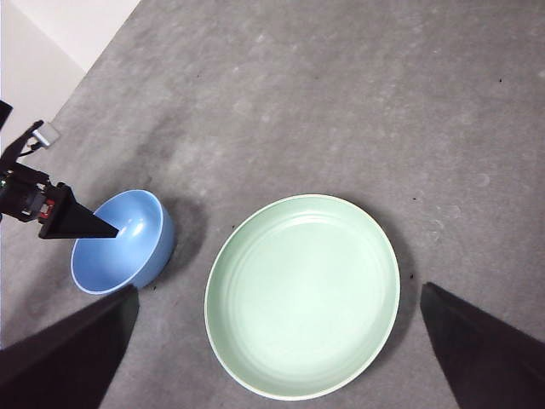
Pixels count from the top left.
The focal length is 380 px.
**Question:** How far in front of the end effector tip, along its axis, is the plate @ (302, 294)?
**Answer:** Close to 221 millimetres.

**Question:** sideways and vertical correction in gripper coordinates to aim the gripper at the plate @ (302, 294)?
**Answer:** Move the gripper 23 millimetres right and 152 millimetres down.

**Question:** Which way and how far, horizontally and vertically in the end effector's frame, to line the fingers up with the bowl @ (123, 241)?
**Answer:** The in-plane displacement from the gripper axis to the bowl @ (123, 241) amounts to 205 millimetres left and 158 millimetres down.

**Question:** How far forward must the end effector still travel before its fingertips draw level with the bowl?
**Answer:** Still 351 millimetres.

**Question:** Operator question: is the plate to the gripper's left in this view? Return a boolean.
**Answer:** false

